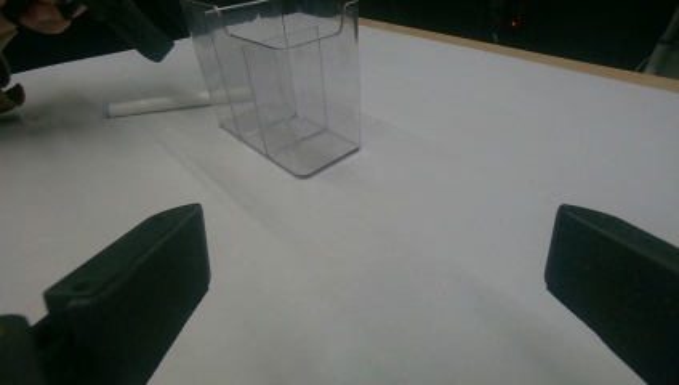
[request] Can you measure the organiser at (281, 89) to the pen at (154, 105)? Roughly is fine.
[reply] 8 in.
[request] How much distance separates the camera from the pen at (154, 105)? Roughly is fine.
[reply] 13 in.
[request] At what distance from the camera does the organiser at (281, 89) appear? Roughly is fine.
[reply] 8 in.
